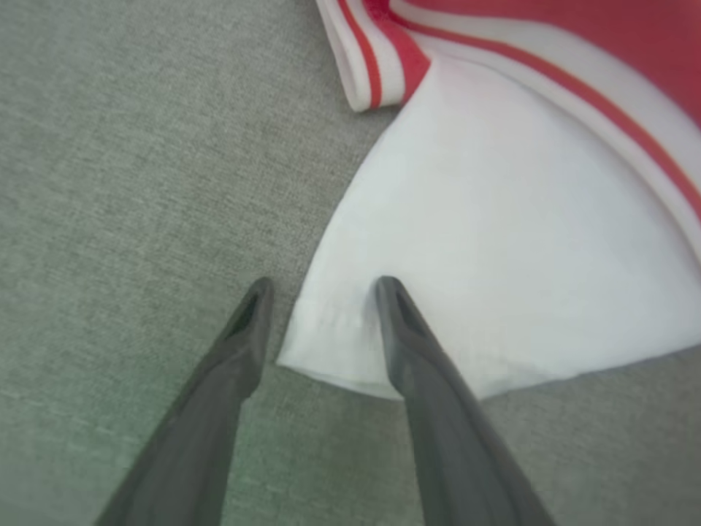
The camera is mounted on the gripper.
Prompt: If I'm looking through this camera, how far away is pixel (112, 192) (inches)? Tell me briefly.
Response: The camera is 3.6 inches from pixel (112, 192).

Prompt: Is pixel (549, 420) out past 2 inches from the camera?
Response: Yes.

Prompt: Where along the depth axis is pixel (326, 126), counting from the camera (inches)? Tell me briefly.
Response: 4.6 inches from the camera.

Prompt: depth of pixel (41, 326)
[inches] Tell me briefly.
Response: Around 3.2 inches.

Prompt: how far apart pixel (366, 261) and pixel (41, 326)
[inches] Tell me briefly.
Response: Best guess: 3.5 inches.

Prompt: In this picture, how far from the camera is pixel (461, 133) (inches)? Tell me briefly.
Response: About 4.8 inches.

